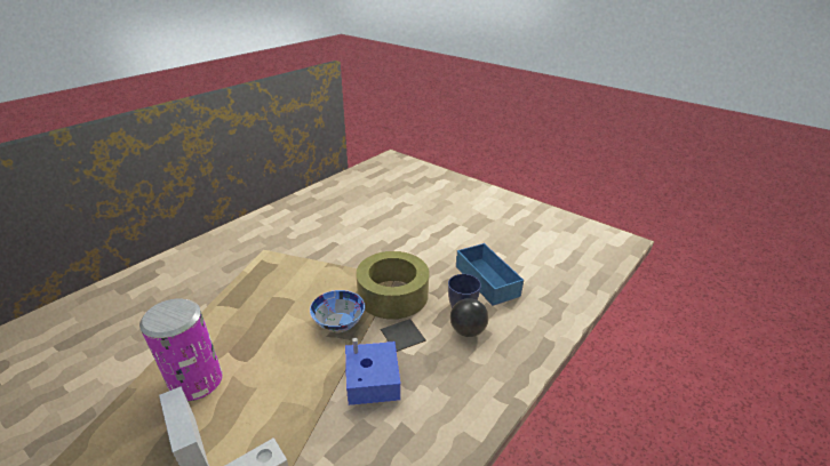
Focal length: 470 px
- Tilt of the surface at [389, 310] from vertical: 0 deg
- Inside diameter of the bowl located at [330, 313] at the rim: 0.078 meters
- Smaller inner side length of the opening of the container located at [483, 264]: 0.052 meters
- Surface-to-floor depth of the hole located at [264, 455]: 0.006 meters
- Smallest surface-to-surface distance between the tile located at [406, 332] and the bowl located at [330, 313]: 0.035 meters
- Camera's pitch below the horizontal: 33 deg
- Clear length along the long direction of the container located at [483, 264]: 0.113 meters
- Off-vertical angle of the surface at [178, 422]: 90 deg
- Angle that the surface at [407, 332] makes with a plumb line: 90 deg
